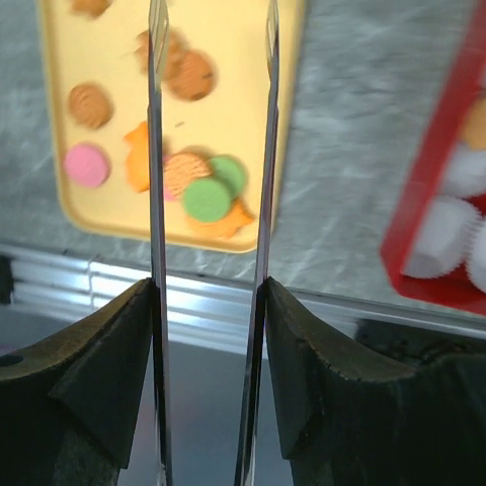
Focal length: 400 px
To set a block down between the orange cookie near <225, 228> and the orange-brown cookie near <89, 105> in the image, which side of the orange cookie near <225, 228> should it go on, left or right? -> left
Suppose the photo is turned upside down. Does the orange cookie near <225, 228> end up nearer the top than the orange-brown cookie near <89, 105>? -> yes
Which would a vertical shutter slit moving right-to-left across the frame expose first, the orange-brown cookie near <89, 105> or the orange cookie near <225, 228>? -> the orange cookie
